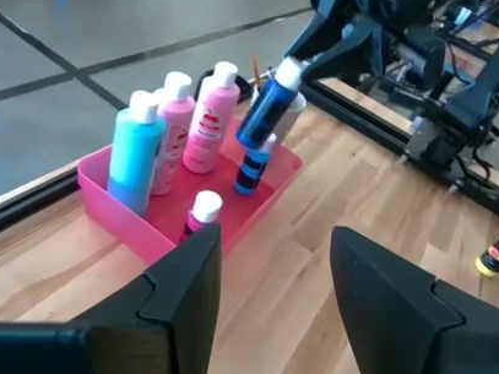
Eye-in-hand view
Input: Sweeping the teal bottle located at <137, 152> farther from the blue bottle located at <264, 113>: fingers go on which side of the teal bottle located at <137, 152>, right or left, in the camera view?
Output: Right.
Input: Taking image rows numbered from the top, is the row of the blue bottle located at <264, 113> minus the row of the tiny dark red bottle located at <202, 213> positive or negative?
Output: Negative.
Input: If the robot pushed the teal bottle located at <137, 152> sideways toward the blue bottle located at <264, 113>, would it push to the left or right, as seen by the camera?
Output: Right.
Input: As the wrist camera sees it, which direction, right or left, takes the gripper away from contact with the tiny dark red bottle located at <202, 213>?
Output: Right.
